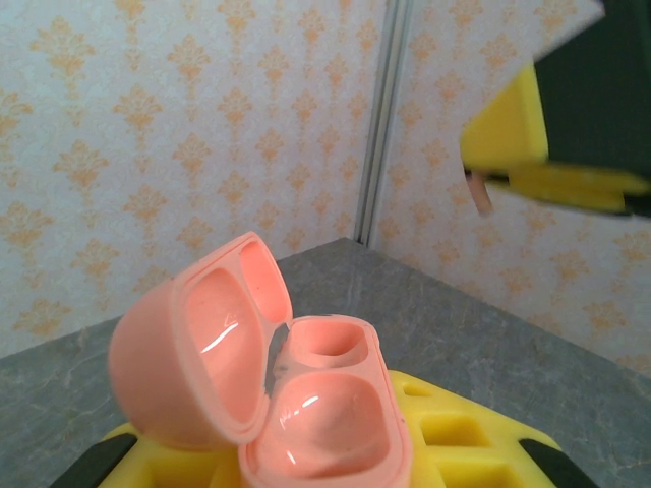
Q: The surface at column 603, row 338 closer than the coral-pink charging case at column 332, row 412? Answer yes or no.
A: no
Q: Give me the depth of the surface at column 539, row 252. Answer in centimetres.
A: 68.7 centimetres
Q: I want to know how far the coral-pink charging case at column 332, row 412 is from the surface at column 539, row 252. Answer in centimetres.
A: 72.6 centimetres
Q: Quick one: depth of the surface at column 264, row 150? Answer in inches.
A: 25.9 inches
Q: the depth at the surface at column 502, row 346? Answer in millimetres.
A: 599 millimetres
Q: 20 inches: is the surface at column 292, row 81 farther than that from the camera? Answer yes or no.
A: yes
